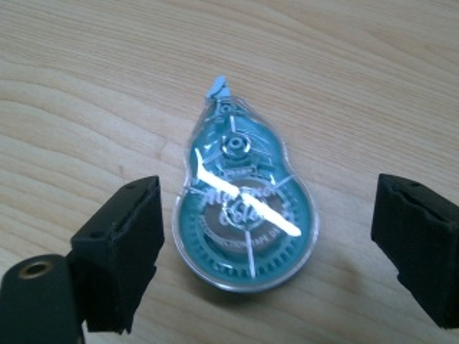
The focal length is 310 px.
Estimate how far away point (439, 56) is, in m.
0.167
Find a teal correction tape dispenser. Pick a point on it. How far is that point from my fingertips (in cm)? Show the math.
Where the fingertips would meet: at (265, 190), depth ≈ 11.2 cm
Teal correction tape dispenser: at (245, 227), depth ≈ 10.7 cm
Forward = object depth − fingertip depth = 10.7 − 11.2 = -0.5 cm
Right of the fingertips ≈ -0.7 cm
Down from the fingertips ≈ 1.2 cm
Total distance = √(forward² + right² + down²) = √((-0.5)² + (-0.7)² + 1.2²) = 1.5 cm
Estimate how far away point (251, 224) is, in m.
0.107
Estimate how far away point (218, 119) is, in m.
0.131
